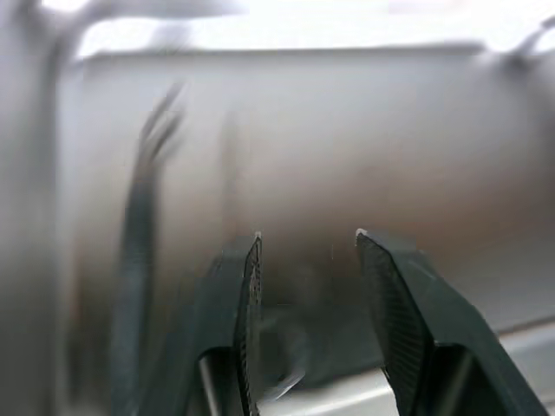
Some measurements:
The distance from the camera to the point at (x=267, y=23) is 8 in.
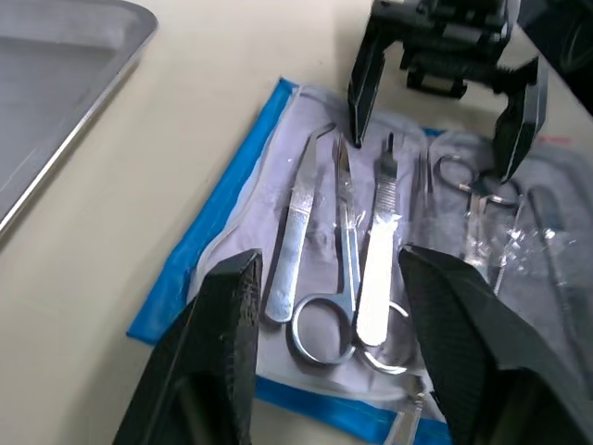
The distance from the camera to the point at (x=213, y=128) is 8 in.
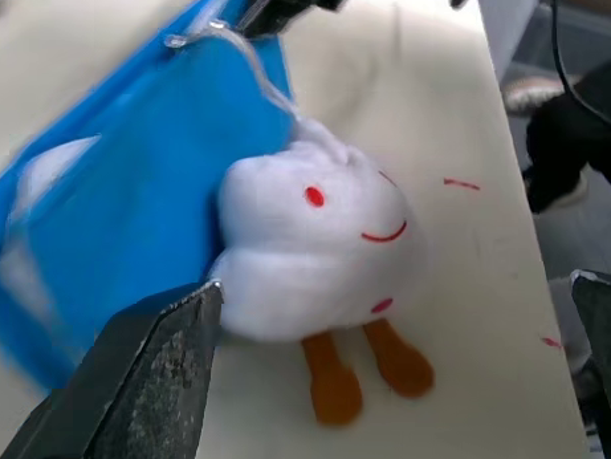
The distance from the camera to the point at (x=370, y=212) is 6 in.
